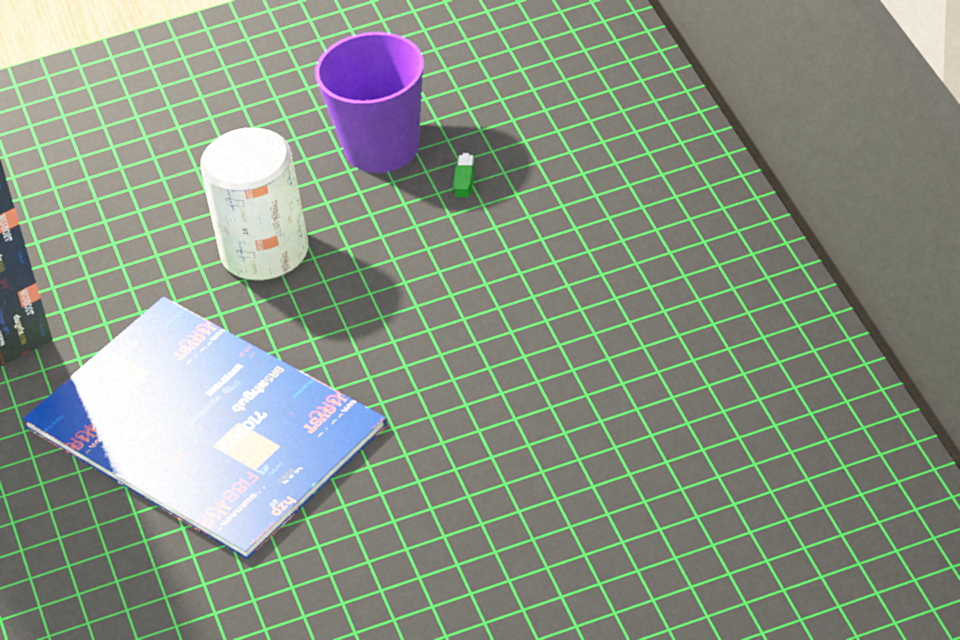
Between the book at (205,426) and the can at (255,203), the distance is 0.2 metres.
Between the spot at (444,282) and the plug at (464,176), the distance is 0.1 metres.
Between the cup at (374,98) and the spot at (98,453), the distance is 0.4 metres.
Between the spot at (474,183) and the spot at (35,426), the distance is 0.4 metres.
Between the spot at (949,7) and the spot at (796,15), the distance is 1.2 metres.
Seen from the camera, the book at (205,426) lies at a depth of 2.2 metres.
